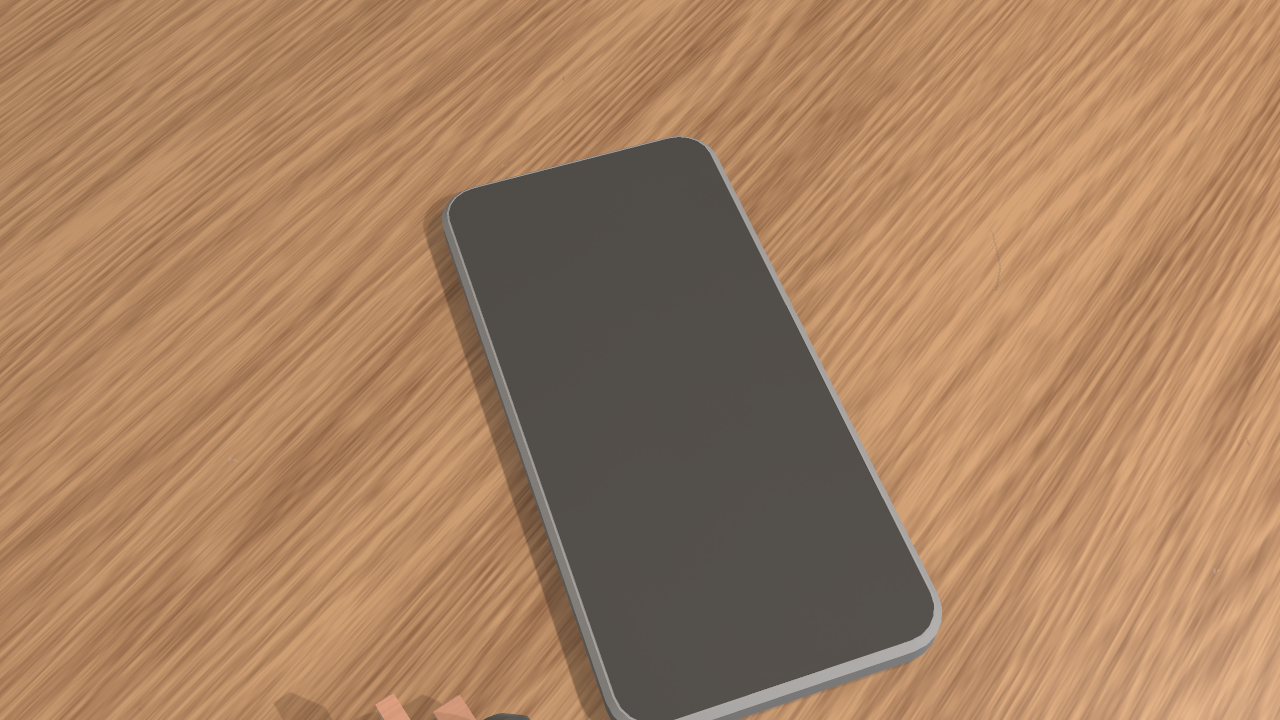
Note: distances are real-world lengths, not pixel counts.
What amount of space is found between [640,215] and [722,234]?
22mm

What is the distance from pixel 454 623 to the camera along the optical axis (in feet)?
1.004

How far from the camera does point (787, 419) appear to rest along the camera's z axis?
32.6cm

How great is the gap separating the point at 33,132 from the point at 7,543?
129 mm

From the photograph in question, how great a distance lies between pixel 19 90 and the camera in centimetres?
39.8

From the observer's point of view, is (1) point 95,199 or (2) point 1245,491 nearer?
(2) point 1245,491

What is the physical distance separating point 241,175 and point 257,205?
12 millimetres

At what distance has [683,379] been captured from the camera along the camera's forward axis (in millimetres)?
332

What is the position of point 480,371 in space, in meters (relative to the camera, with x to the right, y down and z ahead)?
(-0.039, 0.003, 0.343)

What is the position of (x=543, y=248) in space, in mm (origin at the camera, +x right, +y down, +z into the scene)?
(-24, -28, 355)

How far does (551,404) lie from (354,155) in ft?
0.340

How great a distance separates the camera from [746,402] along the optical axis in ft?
1.077

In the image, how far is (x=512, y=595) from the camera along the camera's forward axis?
1.016 ft

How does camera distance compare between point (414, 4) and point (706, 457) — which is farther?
point (414, 4)

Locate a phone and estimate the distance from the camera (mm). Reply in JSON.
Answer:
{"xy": [683, 439], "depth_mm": 323}

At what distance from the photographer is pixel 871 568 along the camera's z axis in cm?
30.4

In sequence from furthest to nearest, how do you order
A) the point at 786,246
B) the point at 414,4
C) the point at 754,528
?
the point at 414,4, the point at 786,246, the point at 754,528

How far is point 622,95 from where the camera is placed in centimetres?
39.6
